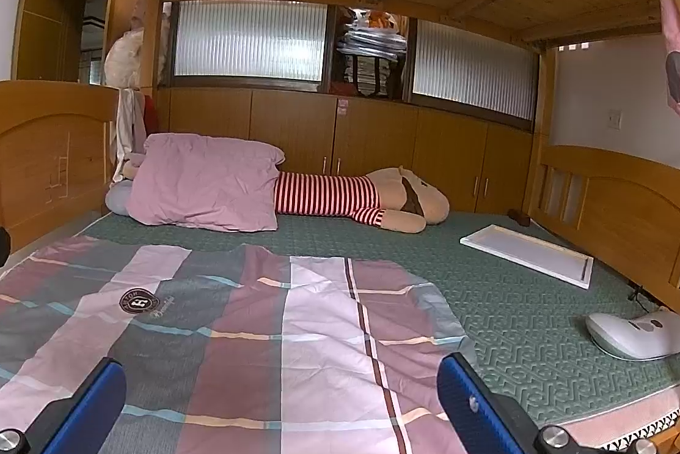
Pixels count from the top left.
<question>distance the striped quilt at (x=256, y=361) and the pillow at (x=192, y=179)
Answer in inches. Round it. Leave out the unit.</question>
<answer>32</answer>
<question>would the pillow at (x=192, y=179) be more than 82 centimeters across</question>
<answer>no</answer>
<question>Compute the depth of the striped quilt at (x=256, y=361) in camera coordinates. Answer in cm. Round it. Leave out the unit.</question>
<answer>56</answer>
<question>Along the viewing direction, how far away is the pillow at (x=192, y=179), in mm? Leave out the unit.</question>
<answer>1206</answer>
